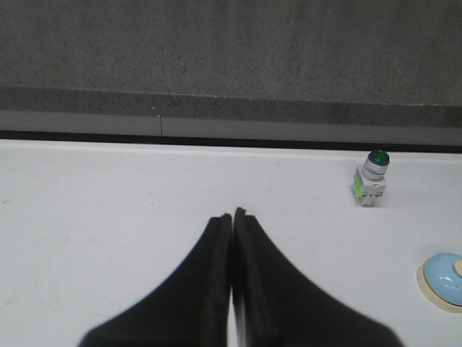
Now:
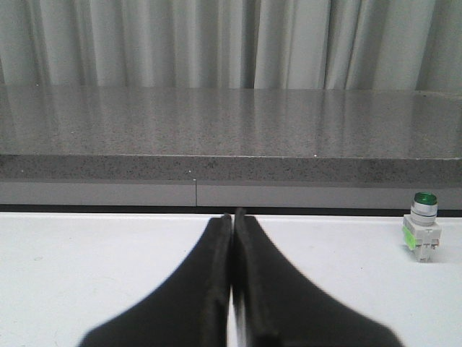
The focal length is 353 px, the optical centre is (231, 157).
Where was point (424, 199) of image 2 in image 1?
[378, 159]
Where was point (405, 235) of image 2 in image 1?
[354, 182]
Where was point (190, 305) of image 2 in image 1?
on the gripper
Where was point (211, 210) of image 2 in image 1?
[175, 141]
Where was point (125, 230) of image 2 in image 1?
[90, 166]
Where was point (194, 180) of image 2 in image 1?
[158, 116]
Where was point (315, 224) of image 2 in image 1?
[276, 159]
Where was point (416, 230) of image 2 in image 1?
[364, 185]
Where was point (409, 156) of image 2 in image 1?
[376, 100]
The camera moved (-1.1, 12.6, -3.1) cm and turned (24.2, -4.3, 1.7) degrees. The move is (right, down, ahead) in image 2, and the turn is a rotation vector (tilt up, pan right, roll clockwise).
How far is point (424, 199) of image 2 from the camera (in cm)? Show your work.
Match in image 1: (378, 159)
Lens distortion: small
With the camera's turn undone = (378, 159) rotated by (-24.2, 4.3, -1.7) degrees = (429, 316)
Parallax in y = 316 - 199 = 117 px
Pixels from centre = 316 - 157 = 159 px
Depth = (focal length * move down - pixels from centre * move ahead) / parallax = (353 * 12.6 - 159 * (-3.1)) / 117 = (4447.8 - (-492.9)) / 117 = 4940.7 / 117 = 42.2 cm
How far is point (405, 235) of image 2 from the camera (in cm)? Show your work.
Match in image 1: (354, 182)
Lens distortion: small
With the camera's turn undone = (354, 182) rotated by (-24.2, 4.3, -1.7) degrees = (407, 345)
Parallax in y = 345 - 235 = 110 px
Pixels from centre = 345 - 157 = 188 px
Depth = (focal length * move down - pixels from centre * move ahead) / parallax = (353 * 12.6 - 188 * (-3.1)) / 110 = (4447.8 - (-582.8)) / 110 = 5030.6 / 110 = 45.7 cm
